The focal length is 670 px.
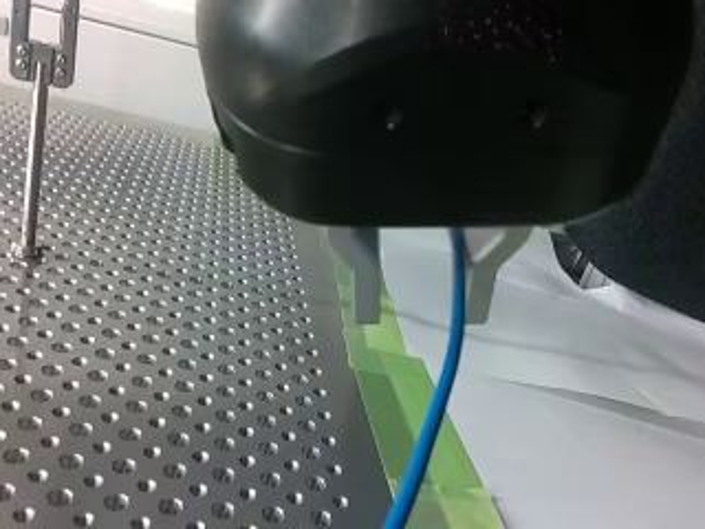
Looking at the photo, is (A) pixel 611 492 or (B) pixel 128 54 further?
(B) pixel 128 54

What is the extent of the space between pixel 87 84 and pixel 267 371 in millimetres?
979

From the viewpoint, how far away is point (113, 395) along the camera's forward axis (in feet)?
1.01

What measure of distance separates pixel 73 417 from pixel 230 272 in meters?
0.19

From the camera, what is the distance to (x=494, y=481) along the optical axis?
33.1 centimetres

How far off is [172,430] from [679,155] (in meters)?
0.59

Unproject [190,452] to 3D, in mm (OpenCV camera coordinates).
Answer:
(-70, 81, 288)

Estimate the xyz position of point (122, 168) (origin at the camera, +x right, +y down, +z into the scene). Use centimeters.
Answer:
(-20.1, -8.4, 59.4)

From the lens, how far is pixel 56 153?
583 mm

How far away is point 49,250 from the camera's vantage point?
0.43 m

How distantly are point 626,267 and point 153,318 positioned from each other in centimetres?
53.9

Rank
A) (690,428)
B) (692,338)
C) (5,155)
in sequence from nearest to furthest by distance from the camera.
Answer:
1. (690,428)
2. (5,155)
3. (692,338)

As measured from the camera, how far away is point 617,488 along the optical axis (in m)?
0.36

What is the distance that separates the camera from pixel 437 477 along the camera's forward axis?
12.53 inches

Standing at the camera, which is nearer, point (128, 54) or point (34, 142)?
point (34, 142)

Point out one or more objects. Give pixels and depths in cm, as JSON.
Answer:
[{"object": "perforated table", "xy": [111, 331], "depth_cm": 36.0}]

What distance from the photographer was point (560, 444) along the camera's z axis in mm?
383

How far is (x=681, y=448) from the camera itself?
0.42 metres
